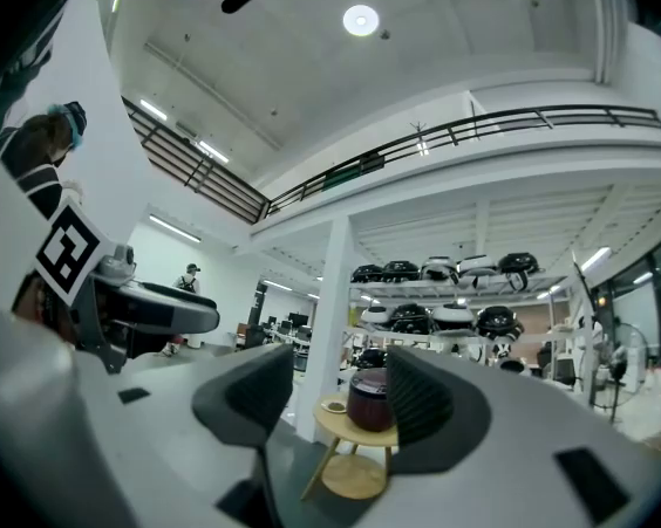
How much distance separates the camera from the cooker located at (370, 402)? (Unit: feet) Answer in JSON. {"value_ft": 1.9}
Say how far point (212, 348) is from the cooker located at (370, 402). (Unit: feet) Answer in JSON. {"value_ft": 14.9}
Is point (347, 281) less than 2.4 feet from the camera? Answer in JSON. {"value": false}
